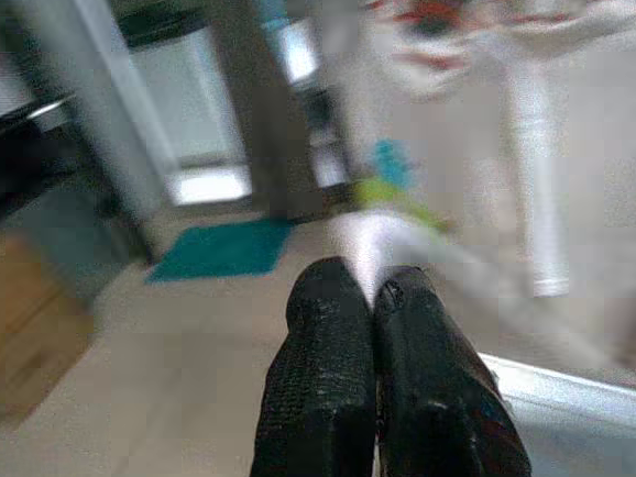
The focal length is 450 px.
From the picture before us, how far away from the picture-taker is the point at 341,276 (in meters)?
0.081

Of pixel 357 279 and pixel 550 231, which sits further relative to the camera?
pixel 550 231

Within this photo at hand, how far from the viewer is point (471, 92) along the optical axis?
0.476 metres

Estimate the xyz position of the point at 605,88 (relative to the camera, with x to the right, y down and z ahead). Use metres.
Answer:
(0.291, -0.152, 0.444)

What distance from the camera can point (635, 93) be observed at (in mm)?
425

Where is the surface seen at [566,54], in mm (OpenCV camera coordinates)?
(260, -193, 460)

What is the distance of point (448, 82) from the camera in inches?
19.69

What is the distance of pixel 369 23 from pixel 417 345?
23.28 inches

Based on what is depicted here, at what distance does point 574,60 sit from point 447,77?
12.8 centimetres

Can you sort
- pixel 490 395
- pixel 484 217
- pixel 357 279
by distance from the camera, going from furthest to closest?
1. pixel 484 217
2. pixel 357 279
3. pixel 490 395

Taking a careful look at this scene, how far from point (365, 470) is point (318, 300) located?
0.026 metres

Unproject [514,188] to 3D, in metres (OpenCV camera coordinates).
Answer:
(0.211, -0.053, 0.472)

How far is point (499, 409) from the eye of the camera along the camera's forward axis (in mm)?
60

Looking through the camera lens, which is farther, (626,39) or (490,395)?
(626,39)

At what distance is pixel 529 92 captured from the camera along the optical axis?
420 millimetres

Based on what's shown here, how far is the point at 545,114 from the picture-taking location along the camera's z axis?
1.681 feet

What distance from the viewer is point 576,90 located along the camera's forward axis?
47.1 centimetres

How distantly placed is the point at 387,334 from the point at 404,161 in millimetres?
606

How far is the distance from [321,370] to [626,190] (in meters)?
0.539

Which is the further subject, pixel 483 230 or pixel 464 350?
pixel 483 230

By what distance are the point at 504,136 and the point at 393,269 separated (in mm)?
427

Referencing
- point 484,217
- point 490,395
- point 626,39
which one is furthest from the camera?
point 484,217

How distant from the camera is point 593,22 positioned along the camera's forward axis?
1.396 ft
